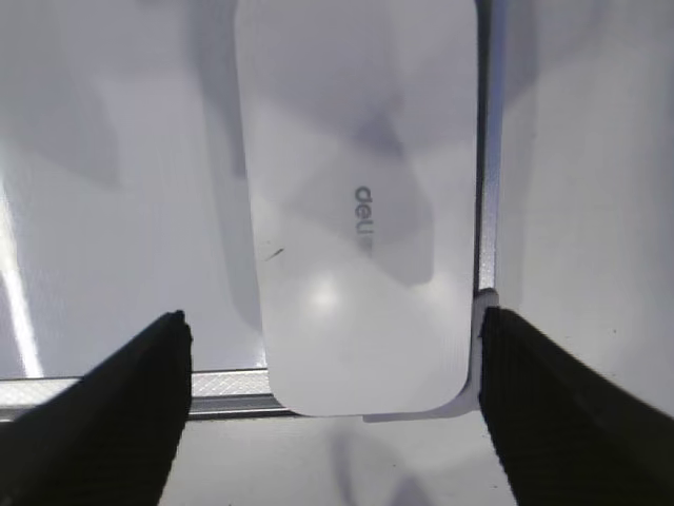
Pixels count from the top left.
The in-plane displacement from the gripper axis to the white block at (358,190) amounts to 0.007 m to the right and 0.025 m up.
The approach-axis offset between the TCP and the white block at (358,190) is 0.035 m.
